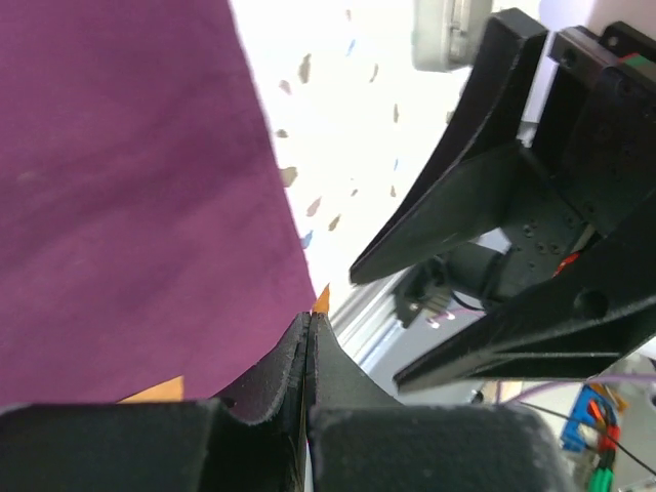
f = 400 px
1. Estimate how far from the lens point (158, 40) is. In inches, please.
I'd say 7.1 inches.
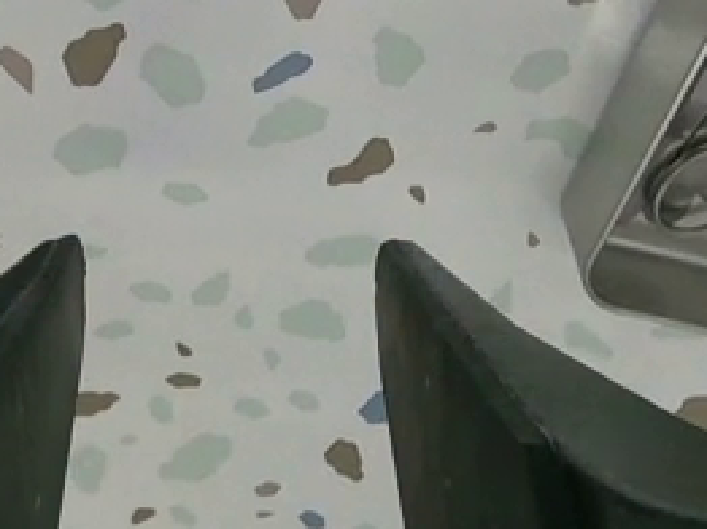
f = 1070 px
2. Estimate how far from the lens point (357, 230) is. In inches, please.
I'd say 11.3 inches.
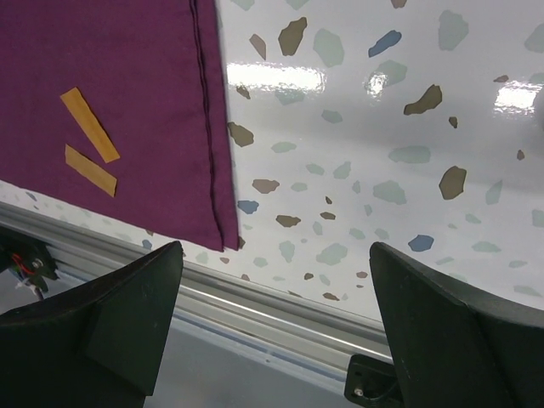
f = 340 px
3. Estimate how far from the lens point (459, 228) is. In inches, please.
I'd say 7.5 inches.
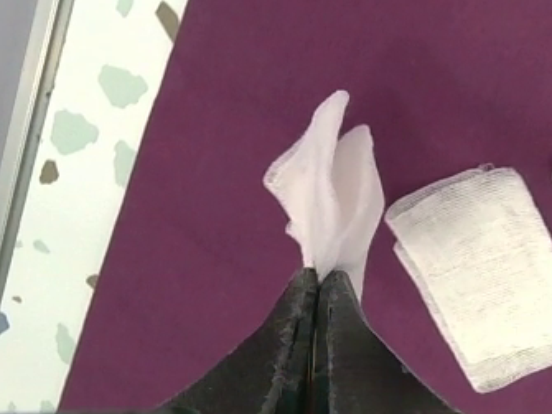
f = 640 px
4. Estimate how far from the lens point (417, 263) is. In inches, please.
I'd say 8.7 inches.
